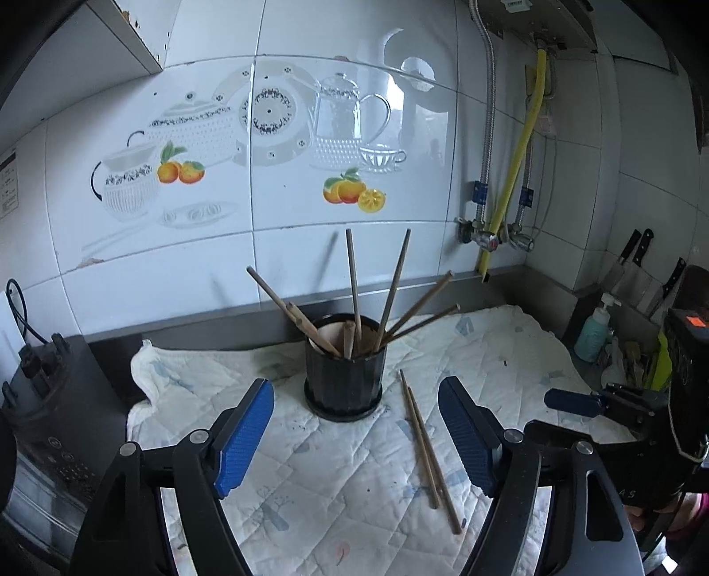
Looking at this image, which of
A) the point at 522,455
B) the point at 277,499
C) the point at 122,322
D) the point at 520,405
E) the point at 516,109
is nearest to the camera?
the point at 522,455

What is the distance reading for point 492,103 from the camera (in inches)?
12.56

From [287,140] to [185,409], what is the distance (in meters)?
0.402

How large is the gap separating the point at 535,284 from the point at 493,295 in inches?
5.79

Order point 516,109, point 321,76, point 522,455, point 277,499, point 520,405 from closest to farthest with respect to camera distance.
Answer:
point 522,455
point 277,499
point 321,76
point 520,405
point 516,109

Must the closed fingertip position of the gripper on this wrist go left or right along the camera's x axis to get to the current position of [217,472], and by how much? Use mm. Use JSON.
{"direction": "left", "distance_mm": 39}

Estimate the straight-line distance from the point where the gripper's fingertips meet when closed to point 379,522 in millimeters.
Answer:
218

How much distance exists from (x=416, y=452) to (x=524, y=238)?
0.461 m

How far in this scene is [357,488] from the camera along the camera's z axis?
262 millimetres

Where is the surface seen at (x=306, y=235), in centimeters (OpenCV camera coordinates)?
(-6.9, -10.3, 37.6)

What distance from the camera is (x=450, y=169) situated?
413 millimetres

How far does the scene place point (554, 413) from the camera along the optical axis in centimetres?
34.2

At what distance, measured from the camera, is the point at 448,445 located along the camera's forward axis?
315mm

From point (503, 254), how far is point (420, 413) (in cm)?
43.5

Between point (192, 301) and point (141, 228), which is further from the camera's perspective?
point (192, 301)

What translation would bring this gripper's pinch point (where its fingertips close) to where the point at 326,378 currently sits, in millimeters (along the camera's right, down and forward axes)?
(-33, 50, 189)

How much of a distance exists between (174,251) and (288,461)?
30.8 cm

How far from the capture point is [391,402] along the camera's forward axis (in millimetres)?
383

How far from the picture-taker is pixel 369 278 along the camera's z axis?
0.457 metres

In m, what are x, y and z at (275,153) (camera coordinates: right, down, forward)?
(-0.102, -0.198, 0.302)

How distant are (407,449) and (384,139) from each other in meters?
0.431

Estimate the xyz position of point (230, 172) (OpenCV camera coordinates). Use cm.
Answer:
(-15.7, -17.2, 29.0)

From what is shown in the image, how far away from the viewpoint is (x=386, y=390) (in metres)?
0.405

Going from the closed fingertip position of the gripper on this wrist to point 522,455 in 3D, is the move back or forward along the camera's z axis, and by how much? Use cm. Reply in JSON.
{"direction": "back", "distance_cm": 7.0}

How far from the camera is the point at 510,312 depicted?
587 mm

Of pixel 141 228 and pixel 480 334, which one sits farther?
pixel 480 334

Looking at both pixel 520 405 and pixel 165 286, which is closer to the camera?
pixel 165 286
